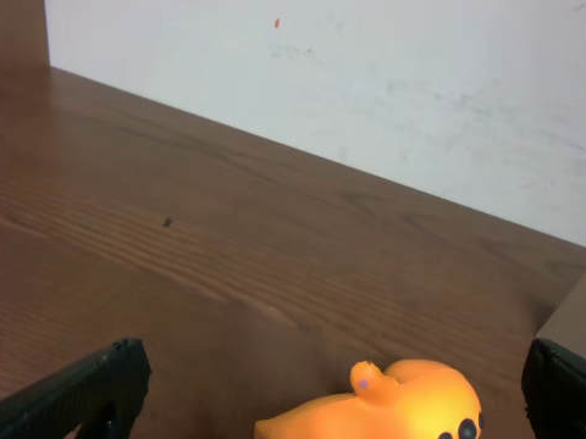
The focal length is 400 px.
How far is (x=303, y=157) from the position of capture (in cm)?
60.3

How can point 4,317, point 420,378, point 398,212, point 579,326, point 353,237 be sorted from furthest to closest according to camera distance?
point 398,212, point 353,237, point 579,326, point 4,317, point 420,378

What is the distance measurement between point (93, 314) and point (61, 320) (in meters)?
0.019

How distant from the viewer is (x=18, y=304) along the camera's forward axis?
11.34 inches

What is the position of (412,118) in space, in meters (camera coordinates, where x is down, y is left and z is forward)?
(-0.144, -0.170, 0.552)

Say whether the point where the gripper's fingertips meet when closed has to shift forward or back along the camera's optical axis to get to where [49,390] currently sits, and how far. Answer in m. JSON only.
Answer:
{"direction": "back", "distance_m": 0.023}

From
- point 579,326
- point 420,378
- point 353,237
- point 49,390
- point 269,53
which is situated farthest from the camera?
point 269,53

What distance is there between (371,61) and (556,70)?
23.6 cm

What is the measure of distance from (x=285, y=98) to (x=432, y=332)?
39.6 cm

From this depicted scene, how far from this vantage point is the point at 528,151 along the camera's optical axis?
1.734ft

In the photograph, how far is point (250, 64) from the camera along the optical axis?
1.901 feet

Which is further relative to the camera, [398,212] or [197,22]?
[197,22]

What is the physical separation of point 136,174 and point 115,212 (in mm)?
78

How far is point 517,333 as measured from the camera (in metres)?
0.373

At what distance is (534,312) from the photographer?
1.336 feet

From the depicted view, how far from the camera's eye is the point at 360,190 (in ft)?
1.826

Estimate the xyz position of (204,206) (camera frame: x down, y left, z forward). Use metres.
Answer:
(-0.014, 0.094, 0.438)

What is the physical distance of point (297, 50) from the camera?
1.812ft

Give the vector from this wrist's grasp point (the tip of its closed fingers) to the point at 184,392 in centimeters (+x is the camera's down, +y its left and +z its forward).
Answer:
(7.6, 7.6, 16.4)

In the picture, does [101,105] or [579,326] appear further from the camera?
[101,105]

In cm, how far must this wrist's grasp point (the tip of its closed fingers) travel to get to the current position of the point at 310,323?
24.0

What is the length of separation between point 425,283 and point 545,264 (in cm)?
22.1

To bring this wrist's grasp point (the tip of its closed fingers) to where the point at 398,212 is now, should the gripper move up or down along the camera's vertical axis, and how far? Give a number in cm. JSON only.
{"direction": "up", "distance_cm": 4.3}

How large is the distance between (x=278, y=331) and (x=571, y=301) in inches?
10.30

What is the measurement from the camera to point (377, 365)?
1.006 feet

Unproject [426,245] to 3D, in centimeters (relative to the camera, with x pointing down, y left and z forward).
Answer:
(3.2, -16.4, 47.3)

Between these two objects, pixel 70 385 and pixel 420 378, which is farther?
pixel 420 378
